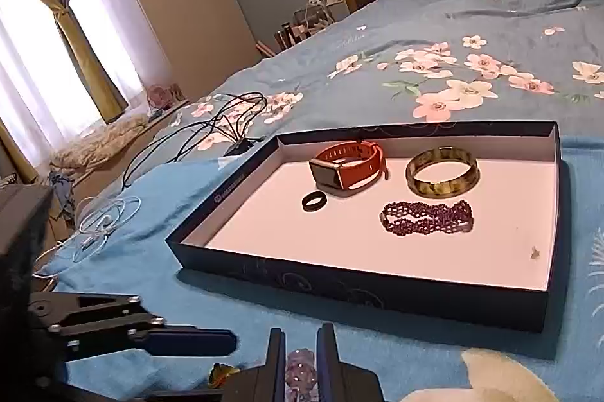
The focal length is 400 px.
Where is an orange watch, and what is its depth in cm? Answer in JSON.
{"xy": [347, 168], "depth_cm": 33.4}
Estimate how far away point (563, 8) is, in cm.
102.4
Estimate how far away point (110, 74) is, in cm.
235.8
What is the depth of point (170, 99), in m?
2.498
